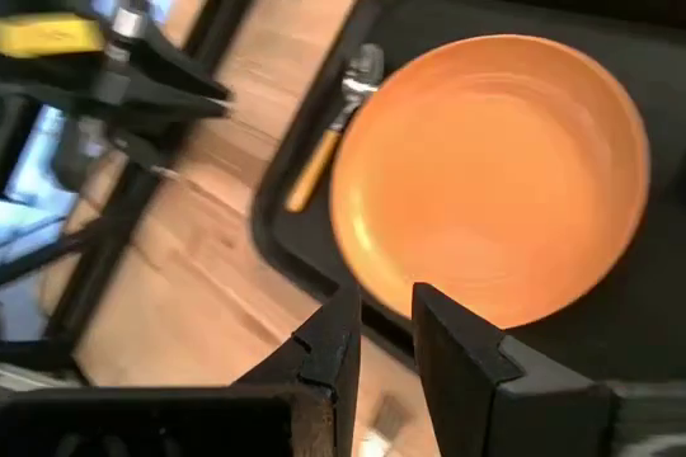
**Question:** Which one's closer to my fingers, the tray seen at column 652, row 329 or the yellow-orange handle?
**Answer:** the tray

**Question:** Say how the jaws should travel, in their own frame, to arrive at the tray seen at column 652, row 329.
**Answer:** right by 7.9 inches, then down by 4.4 inches, then forward by 5.8 inches

